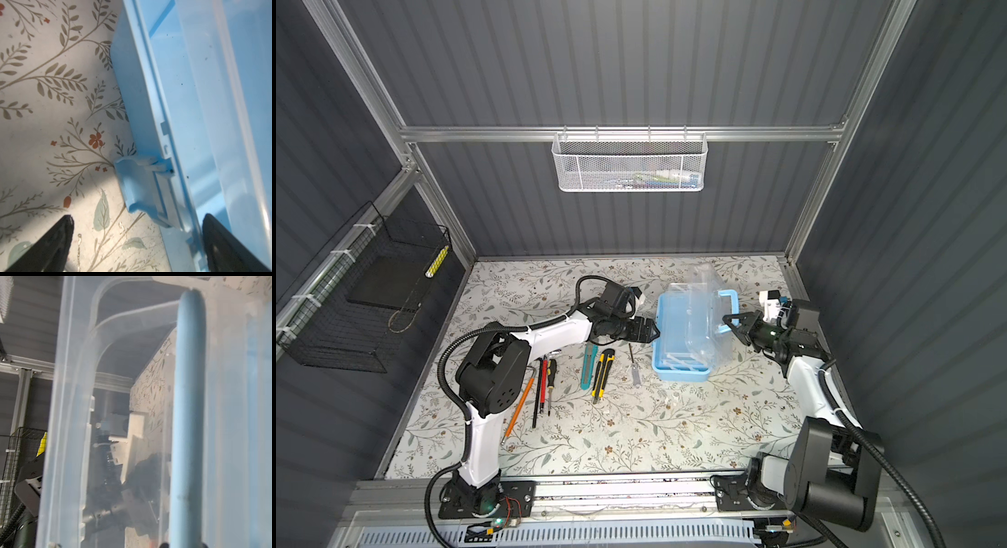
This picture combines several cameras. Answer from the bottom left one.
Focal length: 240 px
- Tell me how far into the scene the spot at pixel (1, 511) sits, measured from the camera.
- 79.4 centimeters
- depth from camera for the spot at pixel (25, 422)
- 90.2 centimeters
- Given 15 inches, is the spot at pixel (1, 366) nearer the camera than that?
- no
